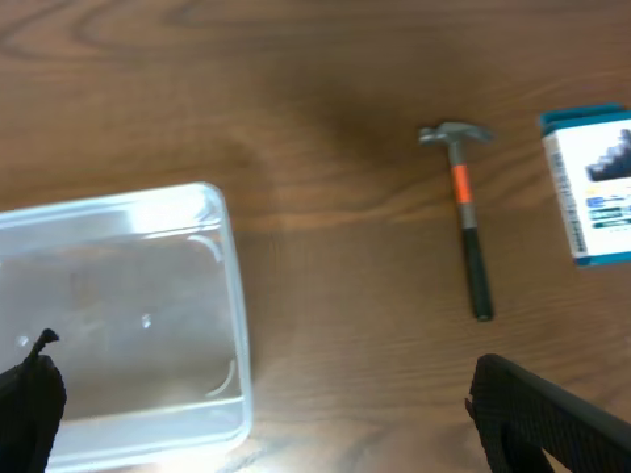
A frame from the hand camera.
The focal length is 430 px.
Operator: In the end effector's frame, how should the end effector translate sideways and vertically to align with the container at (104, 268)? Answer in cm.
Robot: 15.4 centimeters to the left, then 12.8 centimeters down
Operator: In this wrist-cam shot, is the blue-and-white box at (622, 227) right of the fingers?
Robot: yes
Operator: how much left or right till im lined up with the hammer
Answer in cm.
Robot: 17.6 centimeters to the right
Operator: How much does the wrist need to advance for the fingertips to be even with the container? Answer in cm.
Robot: 28.4 centimeters
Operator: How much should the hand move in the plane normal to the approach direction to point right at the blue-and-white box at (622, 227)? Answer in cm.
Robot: 30.6 centimeters to the right, then 7.4 centimeters down
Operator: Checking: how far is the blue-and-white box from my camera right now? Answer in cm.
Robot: 36.1 centimeters
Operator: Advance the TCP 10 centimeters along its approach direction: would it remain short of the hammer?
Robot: yes
